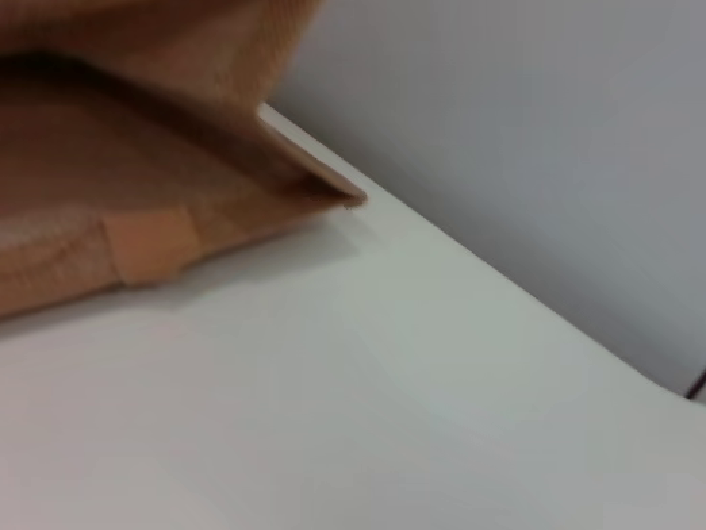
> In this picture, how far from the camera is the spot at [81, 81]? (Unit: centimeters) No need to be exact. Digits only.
47
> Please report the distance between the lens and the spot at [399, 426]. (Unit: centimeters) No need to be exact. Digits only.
32
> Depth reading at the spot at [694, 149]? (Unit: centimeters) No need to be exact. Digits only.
37
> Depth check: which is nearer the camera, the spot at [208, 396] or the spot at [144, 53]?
spot at [208, 396]
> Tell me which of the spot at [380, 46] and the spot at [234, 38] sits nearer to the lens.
spot at [234, 38]
